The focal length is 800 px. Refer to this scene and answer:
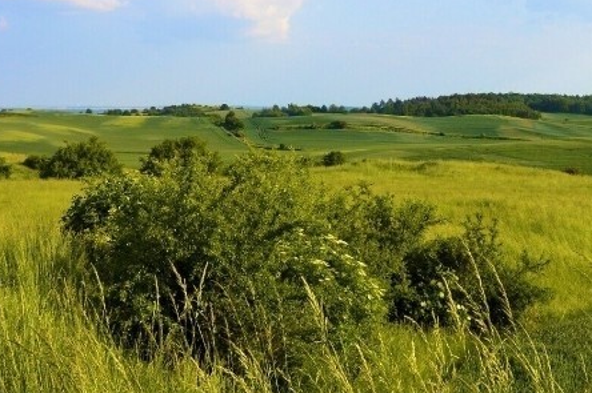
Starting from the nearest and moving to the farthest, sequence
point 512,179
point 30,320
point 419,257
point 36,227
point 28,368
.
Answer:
point 28,368, point 30,320, point 36,227, point 419,257, point 512,179

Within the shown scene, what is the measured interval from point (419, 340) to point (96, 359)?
31.1 feet

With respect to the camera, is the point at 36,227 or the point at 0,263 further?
the point at 36,227

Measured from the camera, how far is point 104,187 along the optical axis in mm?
16451

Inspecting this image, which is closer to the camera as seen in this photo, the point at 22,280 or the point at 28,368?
the point at 28,368

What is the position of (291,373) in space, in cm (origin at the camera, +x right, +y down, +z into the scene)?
(-4, 203, 946)

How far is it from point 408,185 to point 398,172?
16408mm

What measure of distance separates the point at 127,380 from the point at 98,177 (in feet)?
38.4

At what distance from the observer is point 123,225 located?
1155cm

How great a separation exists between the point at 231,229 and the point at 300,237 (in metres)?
0.99

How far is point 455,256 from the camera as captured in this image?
19095 millimetres

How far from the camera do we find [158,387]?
6582 millimetres

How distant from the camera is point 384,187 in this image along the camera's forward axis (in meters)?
43.8

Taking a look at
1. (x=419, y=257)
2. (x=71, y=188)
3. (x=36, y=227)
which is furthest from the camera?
(x=71, y=188)

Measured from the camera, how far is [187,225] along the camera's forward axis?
1083 centimetres

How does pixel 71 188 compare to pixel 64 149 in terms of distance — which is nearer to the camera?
pixel 71 188

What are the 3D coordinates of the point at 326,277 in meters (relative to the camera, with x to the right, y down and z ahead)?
(0.41, 1.07, 10.73)

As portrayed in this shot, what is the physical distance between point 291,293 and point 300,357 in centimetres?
92

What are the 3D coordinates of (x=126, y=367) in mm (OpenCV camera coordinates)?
(-1433, 1448, 7181)

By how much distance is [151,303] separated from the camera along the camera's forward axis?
993 centimetres

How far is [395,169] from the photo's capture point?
2528 inches

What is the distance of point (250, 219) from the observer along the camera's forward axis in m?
10.9

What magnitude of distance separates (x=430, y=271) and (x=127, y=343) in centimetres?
1023
